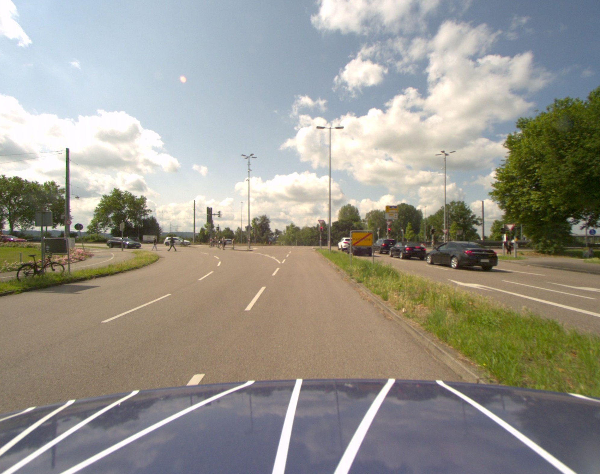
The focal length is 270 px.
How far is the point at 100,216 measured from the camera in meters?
70.6

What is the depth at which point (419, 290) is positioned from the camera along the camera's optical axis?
7217 mm

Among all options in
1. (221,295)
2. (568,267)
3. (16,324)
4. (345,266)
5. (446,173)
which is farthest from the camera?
(446,173)

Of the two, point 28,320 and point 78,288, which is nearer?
point 28,320

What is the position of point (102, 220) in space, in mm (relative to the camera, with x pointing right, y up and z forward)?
(-50823, 4243, 70427)

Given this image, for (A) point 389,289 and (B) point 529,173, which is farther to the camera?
(B) point 529,173

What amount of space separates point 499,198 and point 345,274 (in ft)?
105

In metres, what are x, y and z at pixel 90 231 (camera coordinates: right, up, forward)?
(-55.46, 1.36, 72.13)

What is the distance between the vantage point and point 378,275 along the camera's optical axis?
947cm

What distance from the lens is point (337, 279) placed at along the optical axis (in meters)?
11.0

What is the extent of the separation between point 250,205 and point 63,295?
33995 mm

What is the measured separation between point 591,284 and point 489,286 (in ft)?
15.8

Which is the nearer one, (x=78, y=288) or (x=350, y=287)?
(x=350, y=287)

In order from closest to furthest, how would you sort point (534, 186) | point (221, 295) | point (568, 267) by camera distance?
point (221, 295), point (568, 267), point (534, 186)

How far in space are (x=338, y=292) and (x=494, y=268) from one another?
29.1 feet

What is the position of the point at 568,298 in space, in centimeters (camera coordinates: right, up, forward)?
(744, -171, 754)

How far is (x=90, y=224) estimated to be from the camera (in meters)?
73.1

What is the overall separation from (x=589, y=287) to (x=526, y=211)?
1056 inches

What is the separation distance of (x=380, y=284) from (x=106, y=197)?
8564 centimetres

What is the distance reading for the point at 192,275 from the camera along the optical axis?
45.2 ft

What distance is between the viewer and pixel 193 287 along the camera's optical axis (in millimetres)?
10231

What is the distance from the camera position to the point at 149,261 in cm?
1935

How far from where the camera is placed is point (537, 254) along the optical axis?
31031 mm
